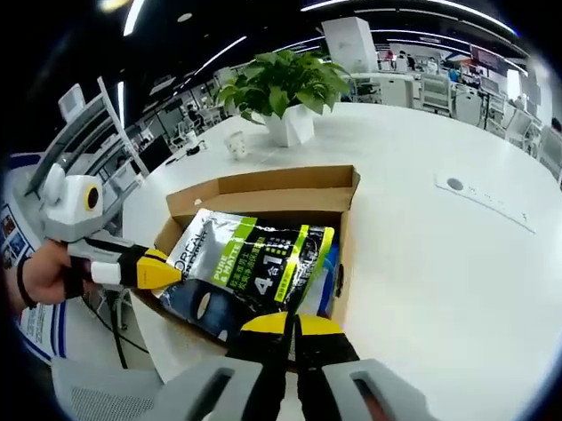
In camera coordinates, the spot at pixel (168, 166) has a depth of 39.7 inches.
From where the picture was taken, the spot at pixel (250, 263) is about 6.0 inches away.
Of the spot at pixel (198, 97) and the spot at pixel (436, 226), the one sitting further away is the spot at pixel (198, 97).
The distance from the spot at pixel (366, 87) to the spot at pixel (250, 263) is 181.2 inches.
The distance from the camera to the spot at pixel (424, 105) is 72.7 inches.
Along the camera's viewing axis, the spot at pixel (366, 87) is 127.0 inches out.
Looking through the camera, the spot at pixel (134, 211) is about 27.3 inches away.
